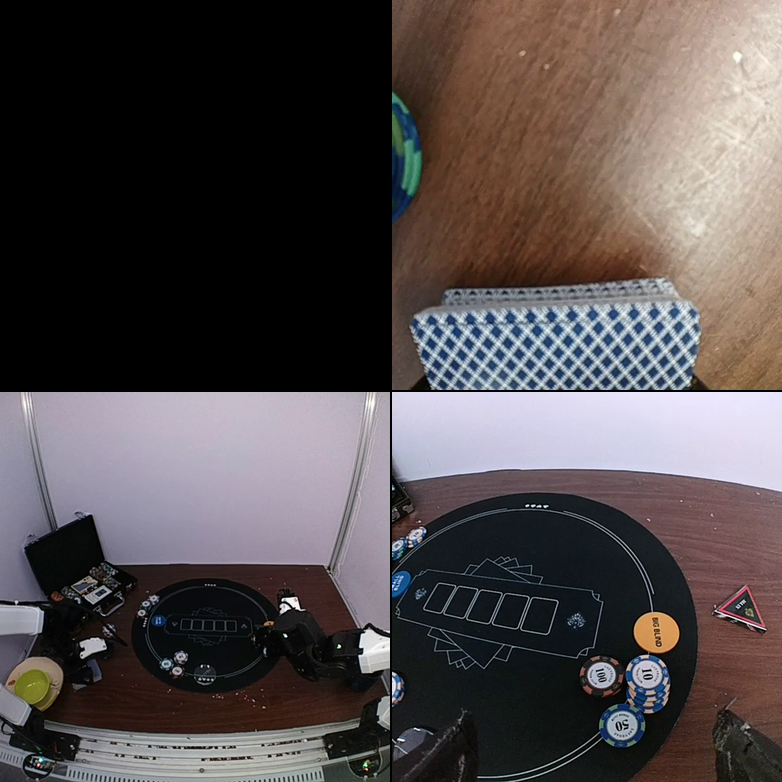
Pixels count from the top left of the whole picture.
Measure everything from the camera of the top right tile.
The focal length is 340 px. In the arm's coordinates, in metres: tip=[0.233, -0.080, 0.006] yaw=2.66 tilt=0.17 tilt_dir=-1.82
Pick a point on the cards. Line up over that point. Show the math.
Cards: pixel (559, 361)
Spot straight below the gripper: (562, 385)
Error right in the image ≈ 0.000 m
Error up in the image ≈ 0.027 m
Image right, in the arm's axes = (cos(yaw), sin(yaw)) = (cos(2.66), sin(2.66)) = (-0.886, 0.463)
Image up, in the arm's axes = (-sin(yaw), cos(yaw)) = (-0.463, -0.886)
Move = error right × image right + error up × image up = 0.000 × (-0.886, 0.463) + 0.027 × (-0.463, -0.886) = (-0.013, -0.024) m
Goal = tip + move = (0.233, -0.080) + (-0.013, -0.024) = (0.220, -0.104) m
Length of the move = √((-0.013)² + (-0.024)²) = 0.027 m
Lined up to begin with (within 0.02 m)? 0.027 ≥ 0.02, so no
